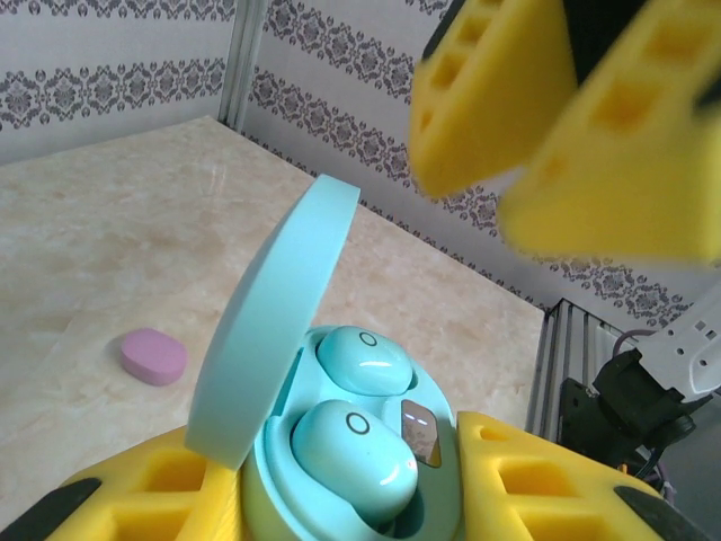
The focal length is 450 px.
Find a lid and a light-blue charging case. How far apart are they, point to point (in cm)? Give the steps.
Lid: at (266, 320), depth ≈ 6.0 cm
Light-blue charging case: at (261, 378), depth ≈ 6.0 cm
Gap in the image plane ≈ 0.8 cm
Depth gap = 6.0 - 6.0 = 0.0 cm
Distance = √(gap in the image plane² + depth gap²) = √(0.8² + 0.0²) = 0.8 cm
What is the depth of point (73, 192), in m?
0.553
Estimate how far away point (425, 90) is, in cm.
12.3
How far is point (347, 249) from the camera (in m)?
0.667
